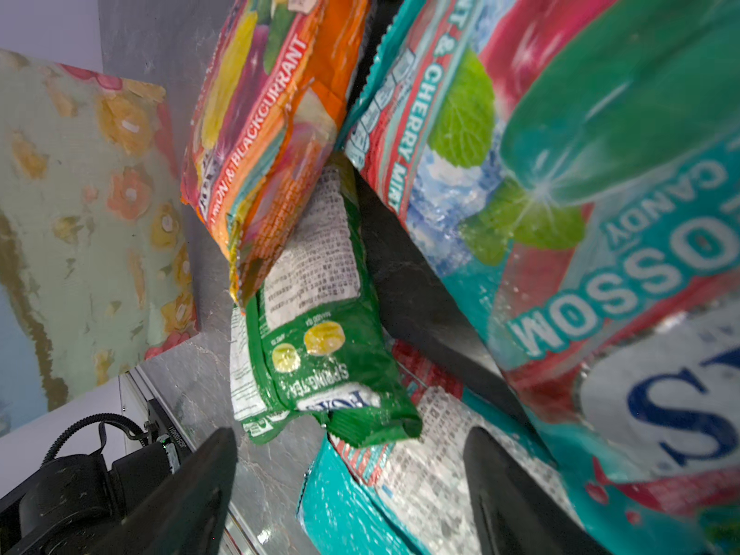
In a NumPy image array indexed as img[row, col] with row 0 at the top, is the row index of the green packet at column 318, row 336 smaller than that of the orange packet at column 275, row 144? no
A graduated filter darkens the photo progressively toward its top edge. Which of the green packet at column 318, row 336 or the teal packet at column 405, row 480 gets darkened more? the green packet
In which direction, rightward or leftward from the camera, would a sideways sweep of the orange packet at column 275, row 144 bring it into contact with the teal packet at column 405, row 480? rightward
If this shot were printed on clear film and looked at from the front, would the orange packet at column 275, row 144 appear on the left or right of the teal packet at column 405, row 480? left
